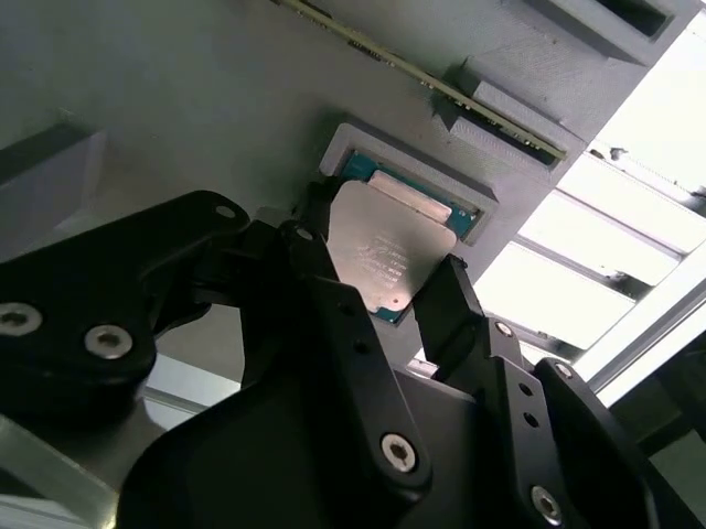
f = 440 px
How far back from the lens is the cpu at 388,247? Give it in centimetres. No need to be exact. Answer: Looks like 14 centimetres.
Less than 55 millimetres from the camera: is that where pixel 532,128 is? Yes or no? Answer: No
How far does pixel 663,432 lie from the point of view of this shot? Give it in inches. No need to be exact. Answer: 59 inches, roughly.
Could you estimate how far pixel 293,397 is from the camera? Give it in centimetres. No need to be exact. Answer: 7 centimetres or so.
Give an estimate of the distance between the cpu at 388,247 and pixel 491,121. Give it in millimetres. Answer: They're about 49 millimetres apart.
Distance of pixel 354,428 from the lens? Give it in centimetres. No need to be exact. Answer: Maybe 6 centimetres.
